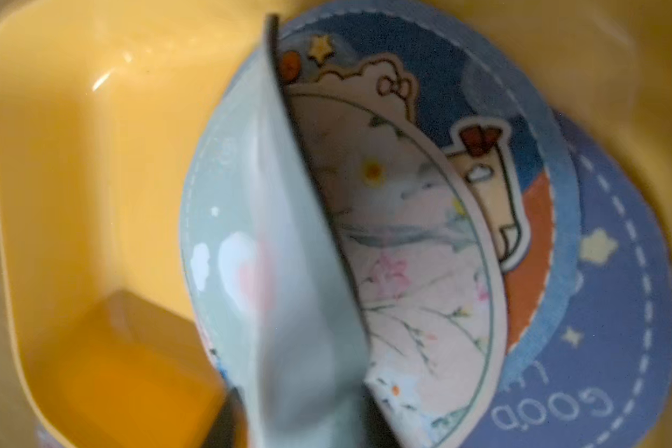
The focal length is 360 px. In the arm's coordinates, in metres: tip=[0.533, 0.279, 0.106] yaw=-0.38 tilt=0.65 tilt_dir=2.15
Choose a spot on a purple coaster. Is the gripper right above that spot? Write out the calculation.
Purple coaster: at (604, 327)
Going straight down, the gripper lands at: (377, 308)
Offset right in the image ≈ 0.077 m
Offset up in the image ≈ 0.008 m (measured parallel to the ground, though from here the point appears below the landing spot)
Image right, in the arm's axes = (cos(yaw), sin(yaw)) = (cos(-0.38), sin(-0.38)) = (0.929, -0.371)
Image up, in the arm's axes = (-sin(yaw), cos(yaw)) = (0.371, 0.929)
Move = offset right * image right + offset up * image up = 0.077 * (0.929, -0.371) + 0.008 * (0.371, 0.929) = (0.075, -0.021) m
New position = tip + move = (0.533, 0.279) + (0.075, -0.021) = (0.608, 0.258) m
Distance to move = sqrt(0.075^2 + (-0.021)^2) = 0.078 m
Lined up (within 0.02 m)? 0.078 >= 0.02, so no
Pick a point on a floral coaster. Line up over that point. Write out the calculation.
Floral coaster: at (410, 271)
Going straight down, the gripper lands at: (377, 308)
Offset right in the image ≈ 0.012 m
Offset up in the image ≈ 0.018 m
Image right, in the arm's axes = (cos(yaw), sin(yaw)) = (cos(-0.38), sin(-0.38)) = (0.929, -0.371)
Image up, in the arm's axes = (-sin(yaw), cos(yaw)) = (0.371, 0.929)
Move = offset right * image right + offset up * image up = 0.012 * (0.929, -0.371) + 0.018 * (0.371, 0.929) = (0.018, 0.012) m
New position = tip + move = (0.533, 0.279) + (0.018, 0.012) = (0.551, 0.291) m
Distance to move = sqrt(0.018^2 + 0.012^2) = 0.022 m
Already lined up (within 0.02 m)? 0.022 >= 0.02, so no
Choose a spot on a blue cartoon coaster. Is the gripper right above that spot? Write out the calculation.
Blue cartoon coaster: at (472, 69)
Going straight down, the gripper lands at: (377, 308)
Offset right in the image ≈ 0.031 m
Offset up in the image ≈ 0.092 m
Image right, in the arm's axes = (cos(yaw), sin(yaw)) = (cos(-0.38), sin(-0.38)) = (0.929, -0.371)
Image up, in the arm's axes = (-sin(yaw), cos(yaw)) = (0.371, 0.929)
Move = offset right * image right + offset up * image up = 0.031 * (0.929, -0.371) + 0.092 * (0.371, 0.929) = (0.063, 0.074) m
New position = tip + move = (0.533, 0.279) + (0.063, 0.074) = (0.596, 0.353) m
Distance to move = sqrt(0.063^2 + 0.074^2) = 0.097 m
Lined up (within 0.02 m)? 0.097 >= 0.02, so no
